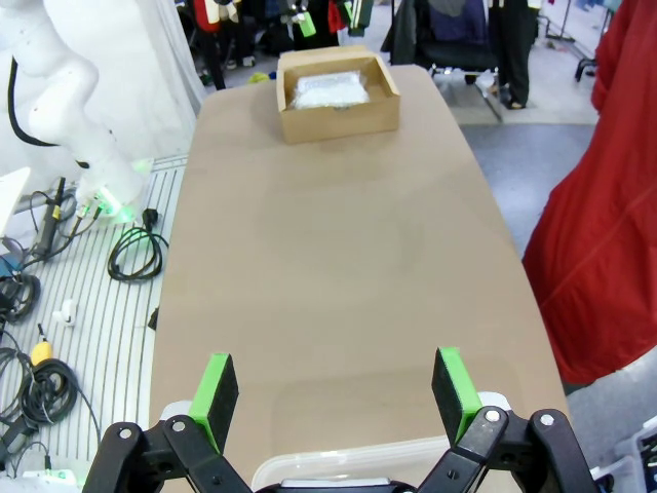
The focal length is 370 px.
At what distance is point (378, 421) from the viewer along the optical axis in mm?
450

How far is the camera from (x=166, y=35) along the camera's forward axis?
64.77 inches

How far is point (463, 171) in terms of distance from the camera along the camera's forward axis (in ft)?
2.225

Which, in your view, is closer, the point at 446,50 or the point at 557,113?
the point at 446,50

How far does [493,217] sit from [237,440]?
0.541 metres

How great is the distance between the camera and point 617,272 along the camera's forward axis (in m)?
0.449

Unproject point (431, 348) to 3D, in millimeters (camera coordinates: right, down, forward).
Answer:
(143, 131, 499)

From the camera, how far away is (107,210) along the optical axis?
0.854m

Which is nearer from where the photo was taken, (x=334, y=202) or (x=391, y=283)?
(x=391, y=283)

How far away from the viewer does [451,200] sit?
25.23 inches

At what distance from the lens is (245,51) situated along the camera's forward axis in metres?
2.588

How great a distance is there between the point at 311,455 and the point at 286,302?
0.257 m

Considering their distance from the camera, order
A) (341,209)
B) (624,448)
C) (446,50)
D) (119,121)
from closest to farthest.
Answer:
1. (341,209)
2. (624,448)
3. (119,121)
4. (446,50)

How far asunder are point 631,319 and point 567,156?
2047mm

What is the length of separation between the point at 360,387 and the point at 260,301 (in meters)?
0.201

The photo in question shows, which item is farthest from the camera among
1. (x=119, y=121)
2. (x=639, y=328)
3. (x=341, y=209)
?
(x=119, y=121)

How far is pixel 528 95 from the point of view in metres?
2.221

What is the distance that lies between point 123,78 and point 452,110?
6.595 feet

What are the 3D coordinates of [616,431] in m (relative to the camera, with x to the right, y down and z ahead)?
(1.197, 0.738, 1.099)

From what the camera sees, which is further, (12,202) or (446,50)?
(446,50)

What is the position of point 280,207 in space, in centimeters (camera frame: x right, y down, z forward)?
(-8.7, -8.4, 66.6)

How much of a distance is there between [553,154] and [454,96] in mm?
818

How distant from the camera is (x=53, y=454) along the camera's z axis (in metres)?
0.542
